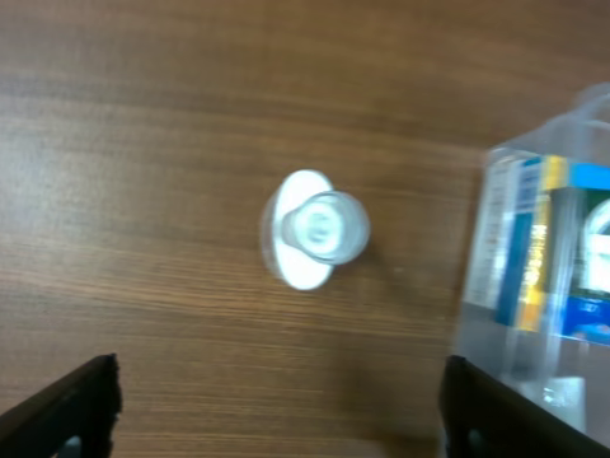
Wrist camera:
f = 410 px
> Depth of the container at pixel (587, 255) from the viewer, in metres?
0.231 metres.
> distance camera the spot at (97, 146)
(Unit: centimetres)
27.6 centimetres.
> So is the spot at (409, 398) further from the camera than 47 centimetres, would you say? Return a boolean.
False
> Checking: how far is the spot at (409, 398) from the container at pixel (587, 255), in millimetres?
158 millimetres.
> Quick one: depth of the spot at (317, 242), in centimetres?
16.5 centimetres.
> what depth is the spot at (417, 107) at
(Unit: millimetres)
321 millimetres.
